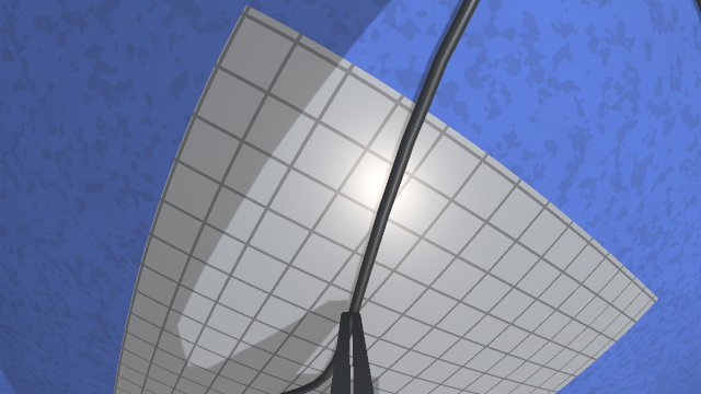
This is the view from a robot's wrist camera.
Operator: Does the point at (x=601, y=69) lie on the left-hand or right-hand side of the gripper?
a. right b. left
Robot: a. right
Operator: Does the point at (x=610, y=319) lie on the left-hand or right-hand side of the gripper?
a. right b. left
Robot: a. right
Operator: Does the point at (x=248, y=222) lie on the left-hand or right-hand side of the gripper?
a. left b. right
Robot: a. left
